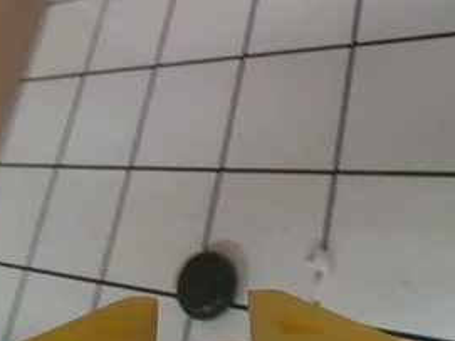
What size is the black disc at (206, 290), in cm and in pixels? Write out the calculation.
True size ≈ 4.6 cm
Edges: (206, 252), (206, 320)
Size in the image = 320 - 252 = 68 px
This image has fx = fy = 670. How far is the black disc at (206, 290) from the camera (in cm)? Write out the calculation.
Distance = focal length * true size / size in the image = 670 * 4.6 / 68 = 45.3 cm
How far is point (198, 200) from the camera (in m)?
0.53
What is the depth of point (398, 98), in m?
0.46
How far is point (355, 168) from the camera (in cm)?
45.6
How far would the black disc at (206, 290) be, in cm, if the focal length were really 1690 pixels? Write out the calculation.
Distance = focal length * true size / size in the image = 1690 * 4.6 / 68 = 114.3 cm
